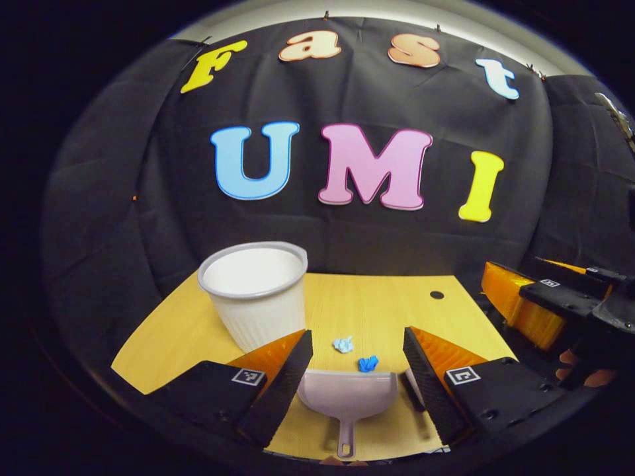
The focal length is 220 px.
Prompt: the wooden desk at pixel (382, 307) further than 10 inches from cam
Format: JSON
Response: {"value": true}

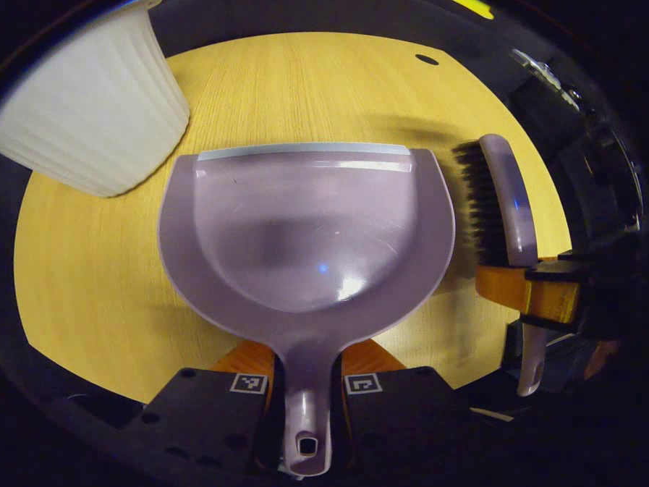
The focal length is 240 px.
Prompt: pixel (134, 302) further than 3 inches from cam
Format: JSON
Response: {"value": true}

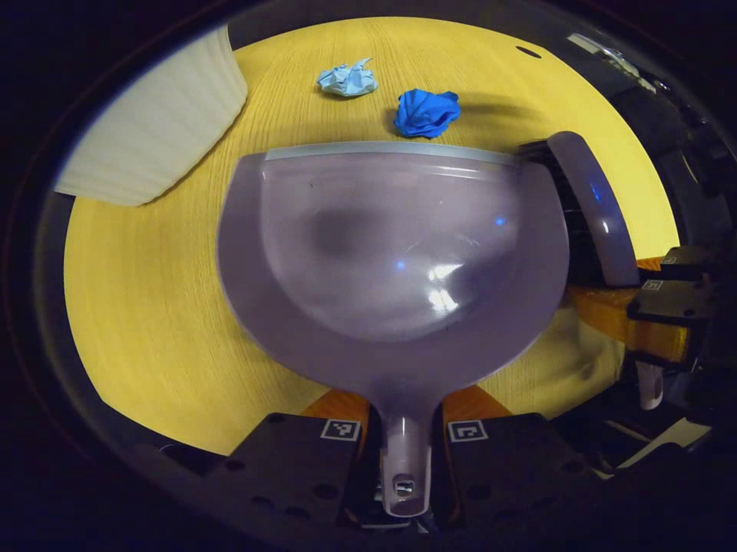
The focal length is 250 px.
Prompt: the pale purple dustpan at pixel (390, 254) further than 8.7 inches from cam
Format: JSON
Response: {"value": false}

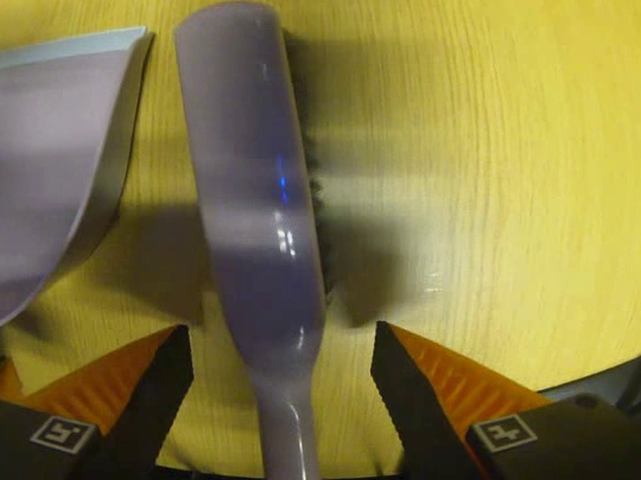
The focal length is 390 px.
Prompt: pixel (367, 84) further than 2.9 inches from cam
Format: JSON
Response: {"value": true}

